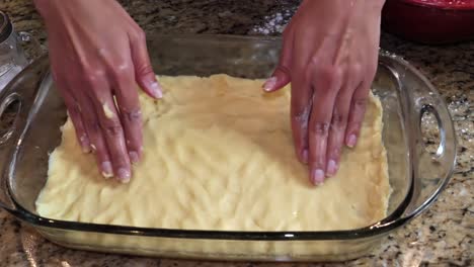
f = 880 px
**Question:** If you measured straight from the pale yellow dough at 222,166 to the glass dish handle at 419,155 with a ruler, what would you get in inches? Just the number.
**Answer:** 6.7

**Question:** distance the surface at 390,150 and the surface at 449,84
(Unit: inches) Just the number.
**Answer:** 4.8

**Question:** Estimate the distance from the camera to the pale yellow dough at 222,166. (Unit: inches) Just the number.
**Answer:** 30.2

